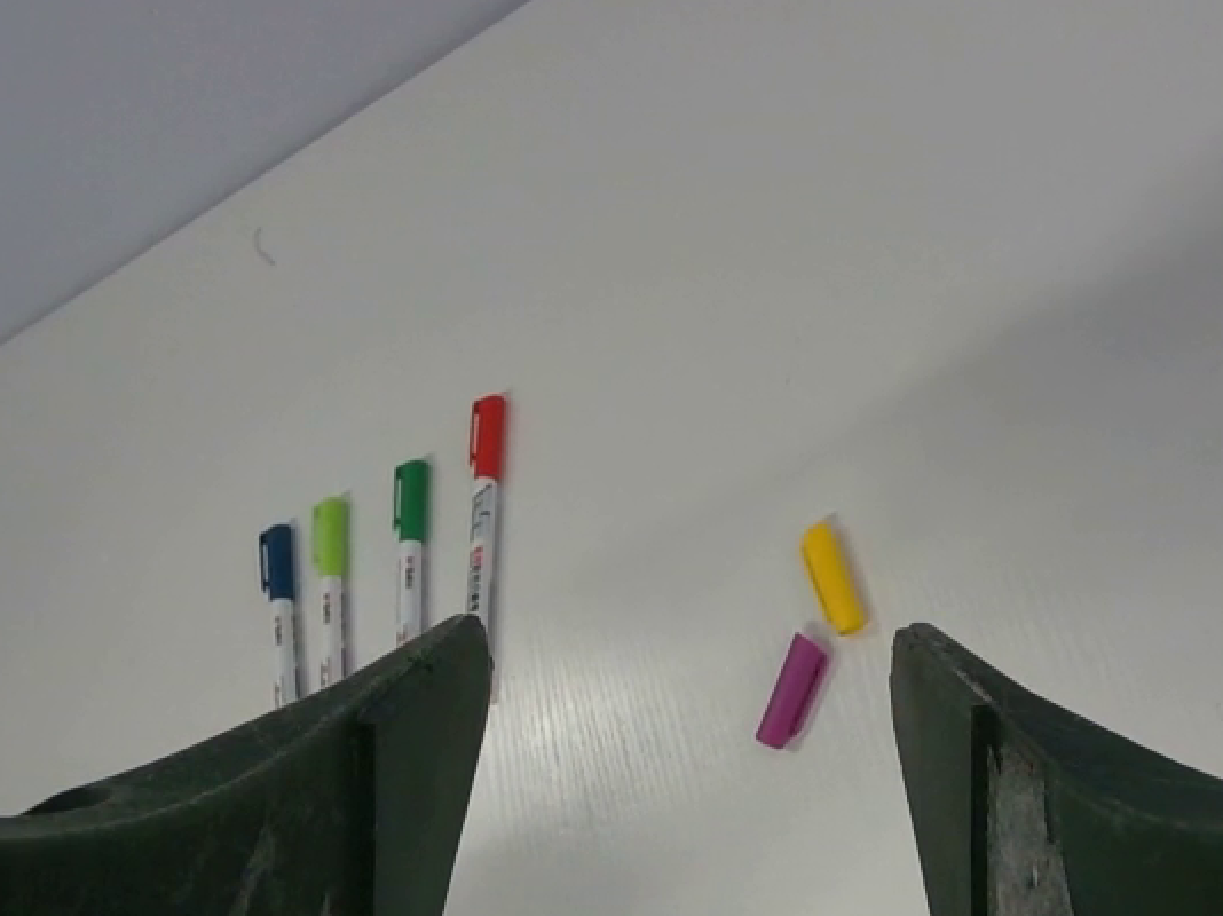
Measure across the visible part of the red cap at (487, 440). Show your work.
Actual size: about 3.9 cm
Endpoints: (487, 397), (487, 477)
Size in the image = 477 - 397 = 80 px
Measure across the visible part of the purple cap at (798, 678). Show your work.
Actual size: about 3.9 cm
Endpoints: (773, 745), (813, 642)
Size in the image = sqrt((813 - 773)^2 + (745 - 642)^2) = 110 px
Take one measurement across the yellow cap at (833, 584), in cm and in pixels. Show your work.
Actual size: about 4.1 cm
Endpoints: (811, 527), (852, 630)
Size in the image = sqrt((852 - 811)^2 + (630 - 527)^2) = 111 px
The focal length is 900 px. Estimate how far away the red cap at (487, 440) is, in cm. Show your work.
Distance = focal length * actual size / size in the image = 900 * 3.9 / 80 = 43.9 cm
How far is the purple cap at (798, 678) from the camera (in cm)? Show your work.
Distance = focal length * actual size / size in the image = 900 * 3.9 / 110 = 31.9 cm
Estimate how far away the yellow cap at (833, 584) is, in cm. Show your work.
Distance = focal length * actual size / size in the image = 900 * 4.1 / 111 = 33.2 cm
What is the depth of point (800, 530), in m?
0.349
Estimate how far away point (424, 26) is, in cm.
49.7
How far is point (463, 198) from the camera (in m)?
0.476
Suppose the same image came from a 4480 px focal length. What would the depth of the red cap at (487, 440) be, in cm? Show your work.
Distance = focal length * actual size / size in the image = 4480 * 3.9 / 80 = 218.4 cm
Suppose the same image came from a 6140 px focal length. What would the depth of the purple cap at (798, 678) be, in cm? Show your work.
Distance = focal length * actual size / size in the image = 6140 * 3.9 / 110 = 217.7 cm
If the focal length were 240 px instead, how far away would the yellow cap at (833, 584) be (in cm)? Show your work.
Distance = focal length * actual size / size in the image = 240 * 4.1 / 111 = 8.9 cm
